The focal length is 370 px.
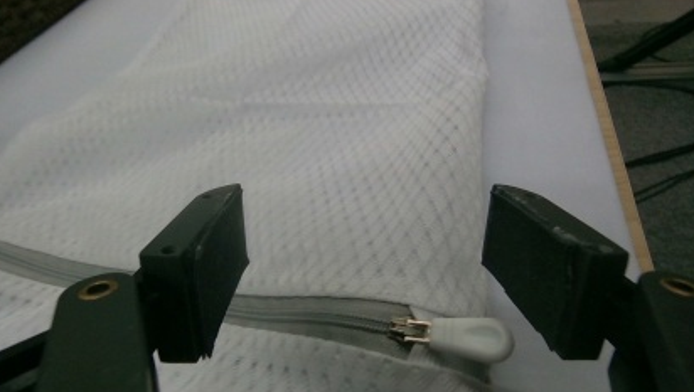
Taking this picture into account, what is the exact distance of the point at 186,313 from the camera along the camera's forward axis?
68 millimetres

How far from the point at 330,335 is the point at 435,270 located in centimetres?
4.3

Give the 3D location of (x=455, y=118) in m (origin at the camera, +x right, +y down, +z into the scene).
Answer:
(0.053, -0.038, 0.180)

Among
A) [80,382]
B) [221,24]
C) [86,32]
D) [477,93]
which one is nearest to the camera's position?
[80,382]

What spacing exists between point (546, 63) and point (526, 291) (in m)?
0.159

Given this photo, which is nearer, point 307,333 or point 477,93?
point 307,333

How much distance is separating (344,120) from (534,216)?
5.39 inches

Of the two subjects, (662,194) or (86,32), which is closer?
(86,32)

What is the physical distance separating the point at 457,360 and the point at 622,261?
49 mm

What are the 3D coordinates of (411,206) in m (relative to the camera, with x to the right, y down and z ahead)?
(0.027, 0.004, 0.155)

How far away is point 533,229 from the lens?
8.1cm

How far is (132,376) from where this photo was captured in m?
0.047

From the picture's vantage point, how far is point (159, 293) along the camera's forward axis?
0.222ft

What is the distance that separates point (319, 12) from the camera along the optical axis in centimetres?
28.9

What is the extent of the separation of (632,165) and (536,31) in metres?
1.062

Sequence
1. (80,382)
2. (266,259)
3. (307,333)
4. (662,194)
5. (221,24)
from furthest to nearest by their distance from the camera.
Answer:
1. (662,194)
2. (221,24)
3. (266,259)
4. (307,333)
5. (80,382)

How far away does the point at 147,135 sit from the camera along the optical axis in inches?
9.22

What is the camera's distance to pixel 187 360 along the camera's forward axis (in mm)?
70

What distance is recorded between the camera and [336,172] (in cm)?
17.8

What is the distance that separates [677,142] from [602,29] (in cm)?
60.3

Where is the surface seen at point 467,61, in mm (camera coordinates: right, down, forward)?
(68, -76, 207)

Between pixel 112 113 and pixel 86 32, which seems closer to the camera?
pixel 112 113

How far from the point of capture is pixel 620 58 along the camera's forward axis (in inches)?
48.76
